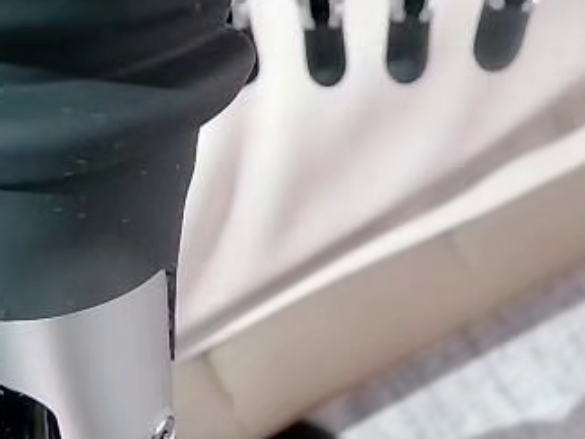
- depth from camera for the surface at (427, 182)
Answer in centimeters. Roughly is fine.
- About 39 centimeters from the camera.
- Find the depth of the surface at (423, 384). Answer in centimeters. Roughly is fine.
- Close to 63 centimeters.
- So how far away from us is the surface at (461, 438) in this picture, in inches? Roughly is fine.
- About 24 inches.
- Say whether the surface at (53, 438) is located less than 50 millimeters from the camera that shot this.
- No.
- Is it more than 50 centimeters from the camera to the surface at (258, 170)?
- No.
